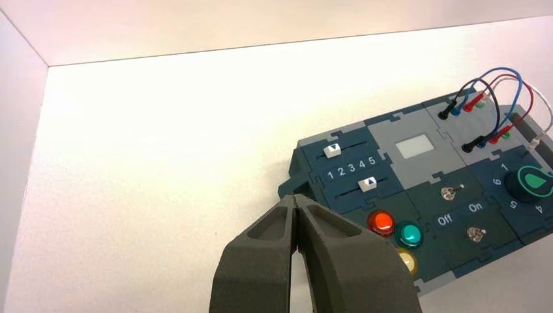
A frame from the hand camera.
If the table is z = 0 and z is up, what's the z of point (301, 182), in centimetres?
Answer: Its height is 8.7 centimeters.
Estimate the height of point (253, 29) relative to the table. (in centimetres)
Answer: Its height is 3.6 centimeters.
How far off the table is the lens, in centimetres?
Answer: The camera is at 41.0 centimeters.
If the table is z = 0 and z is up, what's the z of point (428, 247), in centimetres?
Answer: Its height is 8.6 centimeters.
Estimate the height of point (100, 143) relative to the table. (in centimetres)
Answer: It's 0.0 centimeters up.
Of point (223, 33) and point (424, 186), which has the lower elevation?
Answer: It's point (223, 33).
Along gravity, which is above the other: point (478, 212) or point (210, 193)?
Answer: It's point (478, 212).
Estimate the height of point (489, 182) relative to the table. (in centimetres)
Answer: Its height is 8.6 centimeters.
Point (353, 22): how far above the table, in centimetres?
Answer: Its height is 2.9 centimeters.
